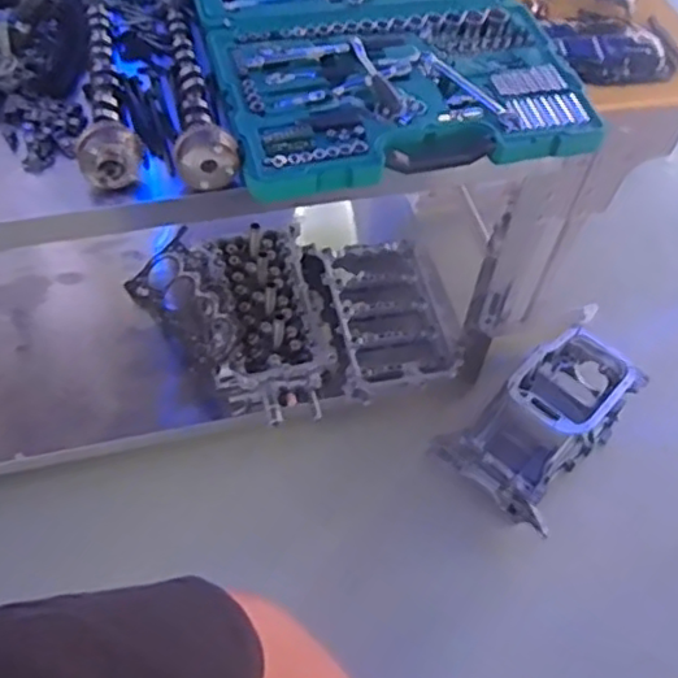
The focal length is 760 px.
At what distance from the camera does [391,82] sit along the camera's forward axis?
1.127 m

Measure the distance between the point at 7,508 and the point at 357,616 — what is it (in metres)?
0.741

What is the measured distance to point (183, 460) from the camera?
1.561 m

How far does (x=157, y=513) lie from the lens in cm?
155.6

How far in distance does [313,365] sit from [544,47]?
0.749m

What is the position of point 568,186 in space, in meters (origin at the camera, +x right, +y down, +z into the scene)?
(0.443, -0.295, 1.445)

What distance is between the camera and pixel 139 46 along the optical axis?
49.17 inches

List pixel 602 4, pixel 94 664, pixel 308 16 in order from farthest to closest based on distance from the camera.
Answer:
pixel 602 4
pixel 308 16
pixel 94 664

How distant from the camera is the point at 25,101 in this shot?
1.134 m

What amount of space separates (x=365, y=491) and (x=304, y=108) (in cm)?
84.3

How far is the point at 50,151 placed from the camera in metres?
1.090

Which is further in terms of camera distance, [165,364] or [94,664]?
[165,364]

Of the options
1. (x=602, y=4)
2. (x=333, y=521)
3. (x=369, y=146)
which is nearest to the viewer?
(x=369, y=146)

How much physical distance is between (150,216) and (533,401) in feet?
2.937

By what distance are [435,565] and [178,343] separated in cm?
72.6

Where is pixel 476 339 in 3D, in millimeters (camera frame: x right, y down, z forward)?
(297, 1, 1634)

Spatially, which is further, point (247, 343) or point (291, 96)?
point (247, 343)

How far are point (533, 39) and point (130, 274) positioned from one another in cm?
105.3

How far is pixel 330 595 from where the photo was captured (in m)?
1.603

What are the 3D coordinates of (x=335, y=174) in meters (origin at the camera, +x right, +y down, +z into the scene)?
(-0.004, -0.229, 1.055)

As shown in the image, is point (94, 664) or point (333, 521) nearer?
point (94, 664)

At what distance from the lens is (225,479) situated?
157.2cm

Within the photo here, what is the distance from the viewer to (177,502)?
1.561m
